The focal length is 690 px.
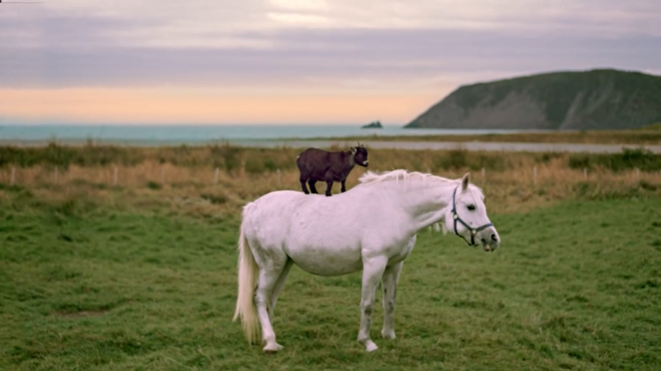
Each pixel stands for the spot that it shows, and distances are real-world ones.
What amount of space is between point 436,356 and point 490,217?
1143 centimetres

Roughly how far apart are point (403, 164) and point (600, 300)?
17334 mm

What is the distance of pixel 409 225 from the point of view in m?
7.29

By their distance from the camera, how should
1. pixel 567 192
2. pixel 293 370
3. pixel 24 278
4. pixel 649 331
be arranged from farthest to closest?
pixel 567 192 → pixel 24 278 → pixel 649 331 → pixel 293 370

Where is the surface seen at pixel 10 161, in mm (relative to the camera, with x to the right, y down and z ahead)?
(-12821, -952, 27672)

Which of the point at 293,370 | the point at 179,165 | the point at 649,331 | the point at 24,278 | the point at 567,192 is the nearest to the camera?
the point at 293,370

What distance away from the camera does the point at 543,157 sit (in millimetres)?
30594

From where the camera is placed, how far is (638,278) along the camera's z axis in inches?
476

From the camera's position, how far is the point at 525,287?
1179 cm

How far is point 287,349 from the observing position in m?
7.64

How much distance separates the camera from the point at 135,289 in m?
11.4

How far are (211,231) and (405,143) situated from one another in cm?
3460

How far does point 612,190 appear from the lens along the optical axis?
68.2ft

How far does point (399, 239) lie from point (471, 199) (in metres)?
0.85

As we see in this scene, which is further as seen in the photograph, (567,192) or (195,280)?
(567,192)

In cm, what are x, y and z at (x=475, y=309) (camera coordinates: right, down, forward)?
(211, 181, 1007)

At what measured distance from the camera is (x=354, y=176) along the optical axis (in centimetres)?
2316

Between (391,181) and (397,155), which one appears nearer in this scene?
(391,181)

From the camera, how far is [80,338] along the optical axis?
828 centimetres

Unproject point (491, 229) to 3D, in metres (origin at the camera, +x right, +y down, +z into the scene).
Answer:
(1.61, 0.44, 6.91)

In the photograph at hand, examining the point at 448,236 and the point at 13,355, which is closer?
the point at 13,355

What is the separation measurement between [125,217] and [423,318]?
34.3 ft

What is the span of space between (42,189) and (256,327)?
13.6 metres
